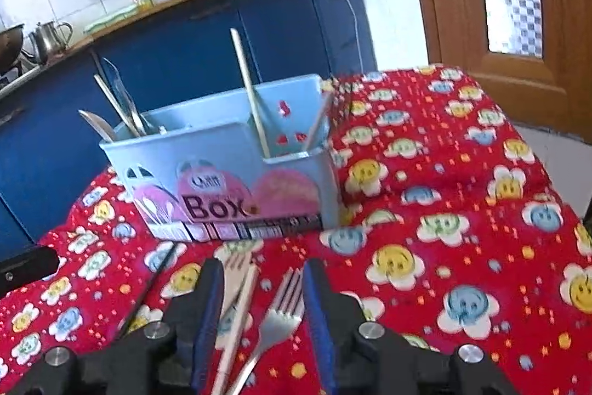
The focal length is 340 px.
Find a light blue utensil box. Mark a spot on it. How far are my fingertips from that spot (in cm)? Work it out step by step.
Where the fingertips would meet: pixel (263, 275), depth ≈ 12.9 cm
Light blue utensil box: pixel (200, 181), depth ≈ 25.7 cm
Forward = object depth - fingertip depth = 25.7 - 12.9 = 12.8 cm
Right of the fingertips ≈ -4.8 cm
Down from the fingertips ≈ -3.8 cm
Distance = sqrt(forward^2 + right^2 + down^2) = sqrt(12.8^2 + (-4.8)^2 + (-3.8)^2) = 14.2 cm
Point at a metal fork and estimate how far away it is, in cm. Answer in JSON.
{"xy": [282, 317], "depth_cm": 20.6}
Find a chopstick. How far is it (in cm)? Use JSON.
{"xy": [225, 367], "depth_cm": 18.3}
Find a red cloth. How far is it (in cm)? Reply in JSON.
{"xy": [465, 248], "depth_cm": 19.8}
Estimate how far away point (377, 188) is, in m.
0.29
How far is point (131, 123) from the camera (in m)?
0.31
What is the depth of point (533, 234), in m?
0.18
